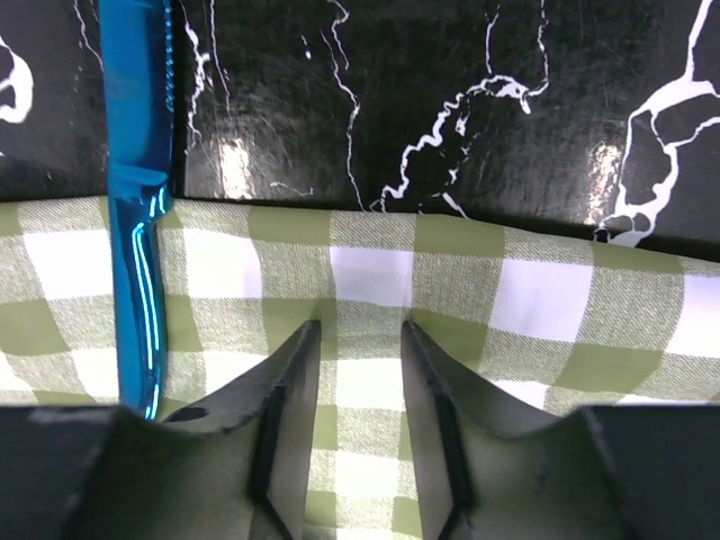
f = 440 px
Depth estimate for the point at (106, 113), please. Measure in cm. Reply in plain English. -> Roughly 12.8 cm.
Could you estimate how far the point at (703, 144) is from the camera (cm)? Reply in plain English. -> Its depth is about 12.0 cm.
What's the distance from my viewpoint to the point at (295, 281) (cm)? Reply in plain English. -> Estimated at 14.0 cm.
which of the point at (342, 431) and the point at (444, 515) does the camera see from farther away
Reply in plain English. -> That's the point at (342, 431).
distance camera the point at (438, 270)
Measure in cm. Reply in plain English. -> Looks like 12.9 cm.
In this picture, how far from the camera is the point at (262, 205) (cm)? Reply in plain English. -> The depth is 13.7 cm.
